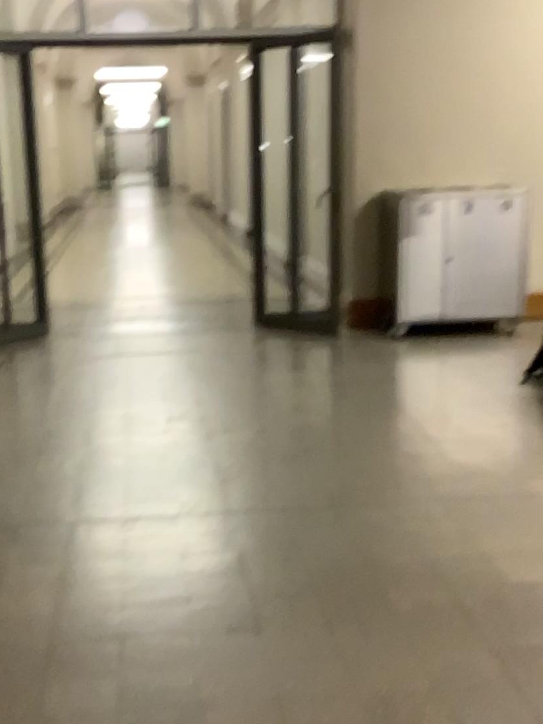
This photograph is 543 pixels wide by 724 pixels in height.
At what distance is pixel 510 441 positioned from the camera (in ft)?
15.8

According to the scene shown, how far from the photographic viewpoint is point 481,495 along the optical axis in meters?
4.13

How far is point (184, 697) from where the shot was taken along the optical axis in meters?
2.67

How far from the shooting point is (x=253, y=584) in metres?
3.35

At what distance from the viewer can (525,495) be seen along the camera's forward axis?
4.12 meters

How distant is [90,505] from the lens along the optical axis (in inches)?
161

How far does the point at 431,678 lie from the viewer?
9.03 feet

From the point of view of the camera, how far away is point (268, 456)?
468cm

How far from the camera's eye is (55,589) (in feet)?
10.9
